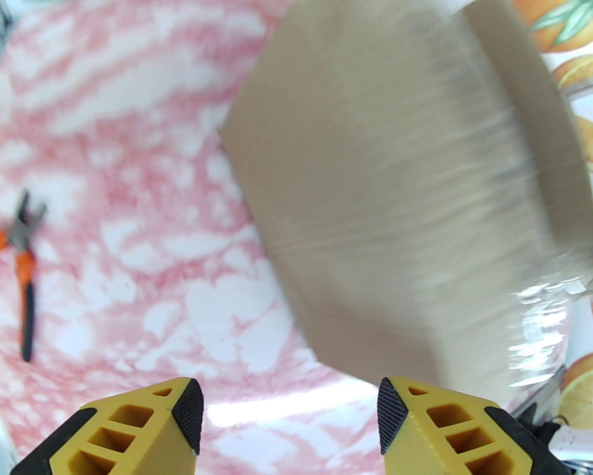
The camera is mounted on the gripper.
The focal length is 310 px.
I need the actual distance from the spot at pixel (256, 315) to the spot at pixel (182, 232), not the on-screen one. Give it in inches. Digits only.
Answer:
3.9
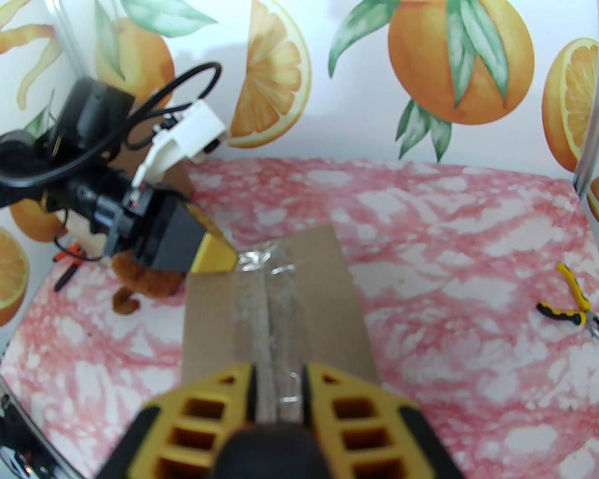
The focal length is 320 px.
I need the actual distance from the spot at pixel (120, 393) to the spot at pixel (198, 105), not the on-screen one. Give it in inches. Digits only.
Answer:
15.3
